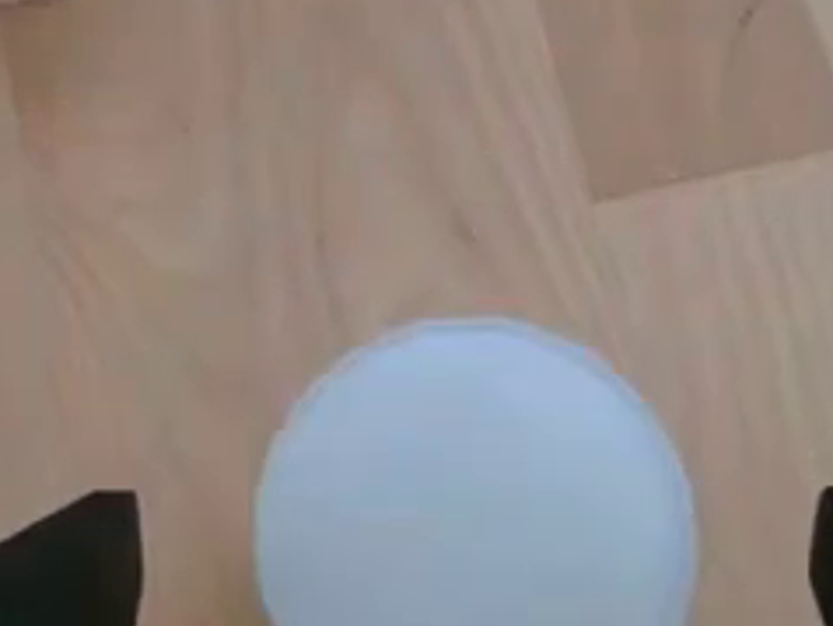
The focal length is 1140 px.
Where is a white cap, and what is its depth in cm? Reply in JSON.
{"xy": [474, 522], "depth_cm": 11.2}
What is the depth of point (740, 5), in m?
0.200
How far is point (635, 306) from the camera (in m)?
0.186
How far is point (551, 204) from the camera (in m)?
0.190
